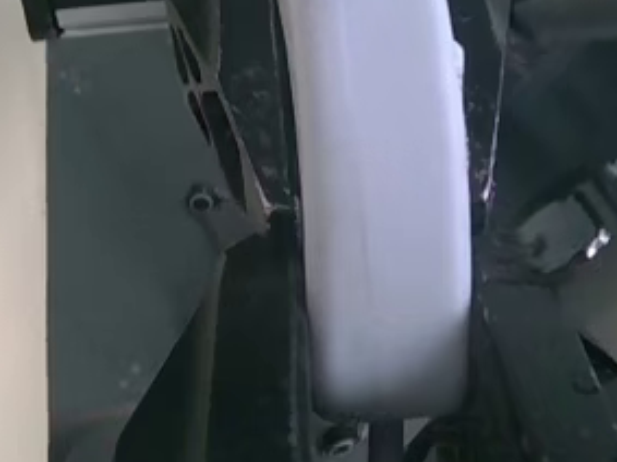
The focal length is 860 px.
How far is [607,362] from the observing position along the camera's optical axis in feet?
0.244

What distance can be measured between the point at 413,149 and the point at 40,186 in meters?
0.255

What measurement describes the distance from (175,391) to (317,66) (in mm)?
29

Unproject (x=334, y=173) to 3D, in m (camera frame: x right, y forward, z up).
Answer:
(0.002, 0.073, 0.005)

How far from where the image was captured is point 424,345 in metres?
0.072

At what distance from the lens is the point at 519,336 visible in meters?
0.071

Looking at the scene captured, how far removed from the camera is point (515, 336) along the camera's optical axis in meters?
0.071

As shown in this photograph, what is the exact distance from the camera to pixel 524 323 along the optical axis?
0.072 metres

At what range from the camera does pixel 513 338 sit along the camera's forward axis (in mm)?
70

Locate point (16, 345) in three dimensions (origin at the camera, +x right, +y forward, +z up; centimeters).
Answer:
(-8.8, 25.9, -3.4)

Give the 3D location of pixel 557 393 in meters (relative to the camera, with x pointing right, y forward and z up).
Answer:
(0.019, 0.067, -0.012)

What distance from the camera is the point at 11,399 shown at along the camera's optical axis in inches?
9.75

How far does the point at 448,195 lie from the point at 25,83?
0.289 m

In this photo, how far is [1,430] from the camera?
23.9 cm

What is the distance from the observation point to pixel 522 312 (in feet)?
0.237
